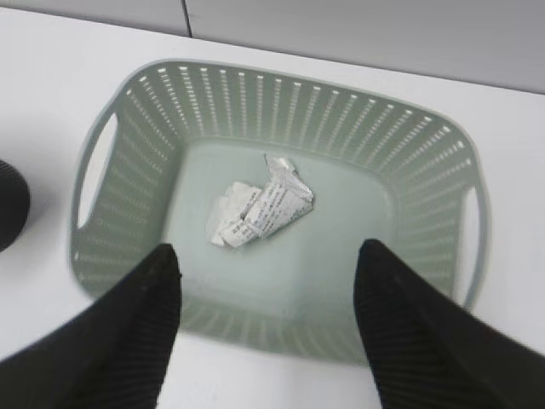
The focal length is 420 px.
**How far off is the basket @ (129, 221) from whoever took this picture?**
~255 mm

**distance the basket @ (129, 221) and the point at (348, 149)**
~148 mm

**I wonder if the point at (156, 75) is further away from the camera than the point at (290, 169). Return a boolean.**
False

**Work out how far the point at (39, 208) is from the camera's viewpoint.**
~288 mm

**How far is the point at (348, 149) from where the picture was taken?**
~281 mm

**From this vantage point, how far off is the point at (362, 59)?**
~337 mm

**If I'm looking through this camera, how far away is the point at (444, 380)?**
~68 mm

